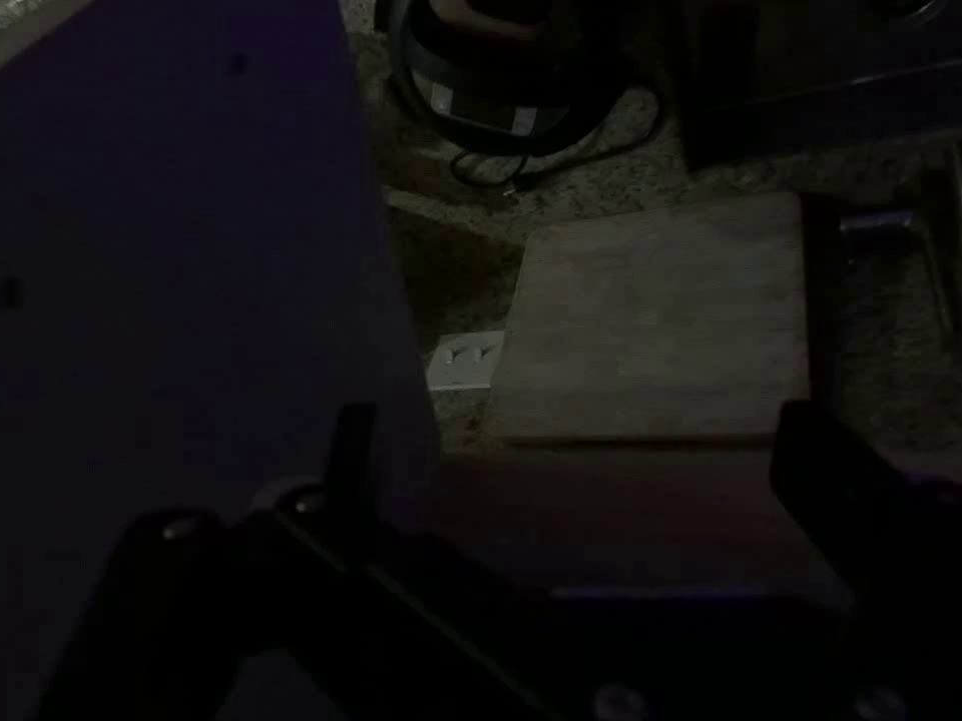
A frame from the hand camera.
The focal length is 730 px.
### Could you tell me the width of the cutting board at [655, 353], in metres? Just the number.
0.375

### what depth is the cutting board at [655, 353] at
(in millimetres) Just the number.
903

